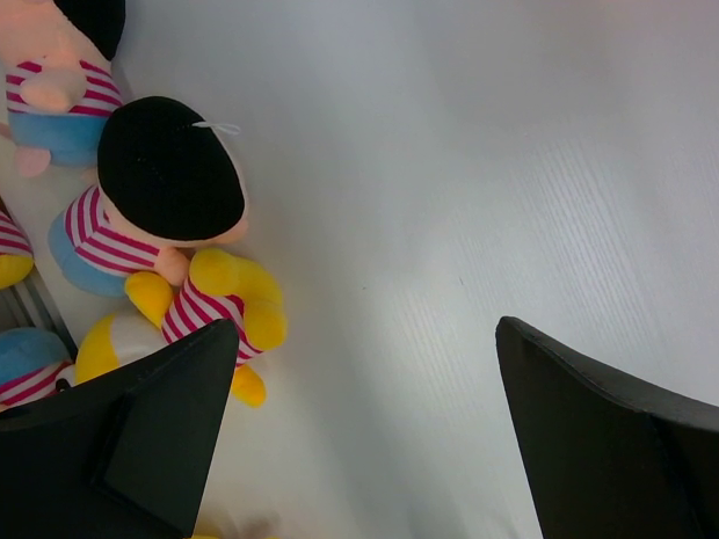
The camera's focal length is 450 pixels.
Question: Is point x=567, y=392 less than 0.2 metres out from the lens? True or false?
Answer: True.

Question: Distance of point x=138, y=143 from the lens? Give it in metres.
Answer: Maybe 0.31 metres.

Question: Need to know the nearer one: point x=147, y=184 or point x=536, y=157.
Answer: That's point x=147, y=184.

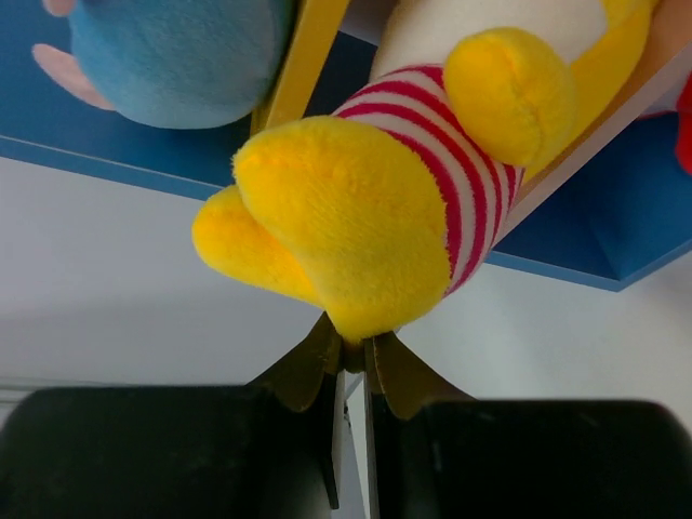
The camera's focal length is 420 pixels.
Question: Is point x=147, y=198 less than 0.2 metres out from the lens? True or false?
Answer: False.

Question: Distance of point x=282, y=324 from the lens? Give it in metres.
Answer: Maybe 0.59 metres.

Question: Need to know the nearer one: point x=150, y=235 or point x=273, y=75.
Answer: That's point x=273, y=75.

